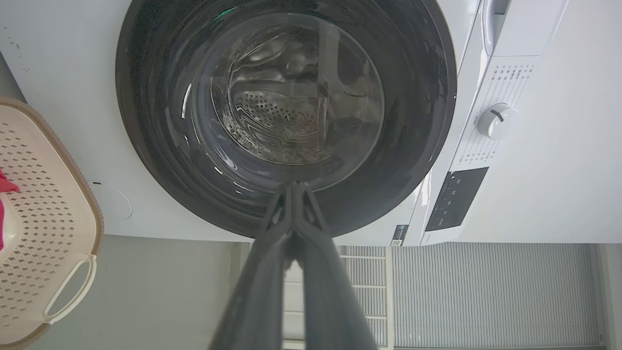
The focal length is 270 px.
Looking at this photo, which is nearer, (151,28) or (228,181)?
(151,28)

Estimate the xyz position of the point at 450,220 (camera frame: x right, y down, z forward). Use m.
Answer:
(0.301, 0.099, 0.588)

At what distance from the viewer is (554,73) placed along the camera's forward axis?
41.9 cm

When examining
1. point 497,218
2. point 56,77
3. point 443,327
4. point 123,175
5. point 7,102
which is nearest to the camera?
point 7,102

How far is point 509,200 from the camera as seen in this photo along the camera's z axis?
0.581m

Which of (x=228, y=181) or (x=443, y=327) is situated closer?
(x=228, y=181)

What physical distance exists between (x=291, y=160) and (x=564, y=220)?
0.647 metres

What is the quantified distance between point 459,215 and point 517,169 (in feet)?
0.462

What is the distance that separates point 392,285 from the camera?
80.05 inches

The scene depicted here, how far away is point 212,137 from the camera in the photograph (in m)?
0.482

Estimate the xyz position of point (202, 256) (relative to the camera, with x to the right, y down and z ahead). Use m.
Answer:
(-0.524, 0.393, 1.270)

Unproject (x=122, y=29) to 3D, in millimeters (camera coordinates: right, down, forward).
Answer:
(-247, -191, 330)

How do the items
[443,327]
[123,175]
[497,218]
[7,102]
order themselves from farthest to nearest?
1. [443,327]
2. [497,218]
3. [123,175]
4. [7,102]

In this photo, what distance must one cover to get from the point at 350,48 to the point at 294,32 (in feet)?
0.287

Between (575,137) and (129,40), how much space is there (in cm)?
74.8

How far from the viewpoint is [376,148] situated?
459 mm

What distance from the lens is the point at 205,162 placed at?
47.6 centimetres

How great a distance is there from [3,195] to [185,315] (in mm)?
915

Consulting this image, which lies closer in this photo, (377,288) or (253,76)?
(253,76)

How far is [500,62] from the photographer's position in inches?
15.47

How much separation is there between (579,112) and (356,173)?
1.308ft

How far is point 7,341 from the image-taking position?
30.1cm

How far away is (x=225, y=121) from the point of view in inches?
19.47
